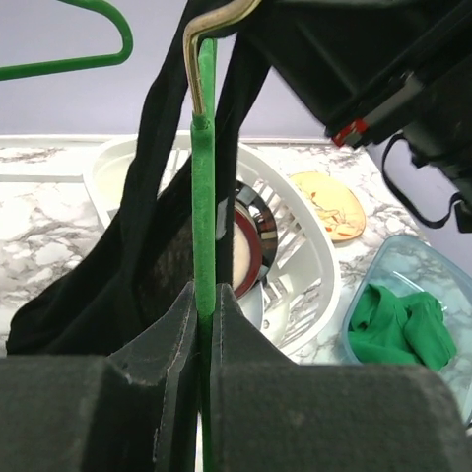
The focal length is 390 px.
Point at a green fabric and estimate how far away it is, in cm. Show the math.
Location: (402, 330)
Opposite edges: (350, 321), (448, 332)
Size in the image = √((448 − 350)² + (332 − 321)²) = 99 px
True size ≈ 17.2 cm
Depth = focal length × true size / size in the image = 390 × 17.2 / 99 = 67.8 cm
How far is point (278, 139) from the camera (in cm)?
99.9
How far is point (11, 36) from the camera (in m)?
0.615
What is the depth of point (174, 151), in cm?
67.8
